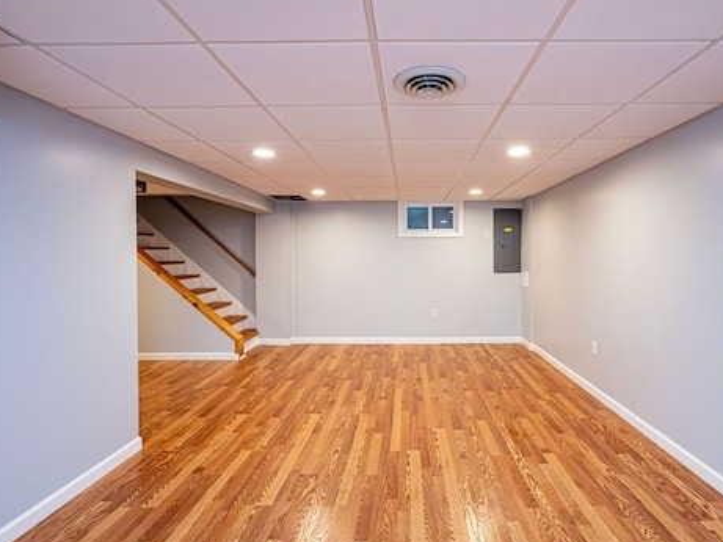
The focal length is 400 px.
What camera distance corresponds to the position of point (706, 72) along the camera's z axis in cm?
159

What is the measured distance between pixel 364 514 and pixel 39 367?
1.82m

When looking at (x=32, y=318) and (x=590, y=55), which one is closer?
(x=590, y=55)

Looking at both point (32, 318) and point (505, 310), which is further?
point (505, 310)

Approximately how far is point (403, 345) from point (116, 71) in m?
4.78

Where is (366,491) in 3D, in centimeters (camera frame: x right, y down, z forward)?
(5, 125, 229)

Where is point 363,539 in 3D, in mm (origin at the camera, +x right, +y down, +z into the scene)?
(24, 1261, 1900)

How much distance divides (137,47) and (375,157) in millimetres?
1848

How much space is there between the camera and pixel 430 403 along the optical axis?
3.58m

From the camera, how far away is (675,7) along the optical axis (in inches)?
46.2

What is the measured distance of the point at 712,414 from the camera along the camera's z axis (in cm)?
204

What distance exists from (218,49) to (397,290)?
4709mm

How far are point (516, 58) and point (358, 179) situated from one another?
2.71m

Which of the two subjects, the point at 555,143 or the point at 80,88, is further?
the point at 555,143

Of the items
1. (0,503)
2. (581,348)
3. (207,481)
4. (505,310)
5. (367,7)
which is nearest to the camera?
(367,7)

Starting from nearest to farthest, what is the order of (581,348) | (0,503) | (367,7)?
(367,7), (0,503), (581,348)

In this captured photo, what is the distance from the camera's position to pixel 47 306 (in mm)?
2345

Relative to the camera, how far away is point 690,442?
7.26ft

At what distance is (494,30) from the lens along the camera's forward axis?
1376 millimetres

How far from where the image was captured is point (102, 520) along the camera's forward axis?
2.24m

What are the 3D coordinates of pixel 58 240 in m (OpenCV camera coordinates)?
(-1.60, -0.16, 2.42)

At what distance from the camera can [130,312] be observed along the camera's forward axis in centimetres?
295

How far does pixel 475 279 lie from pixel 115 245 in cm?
452
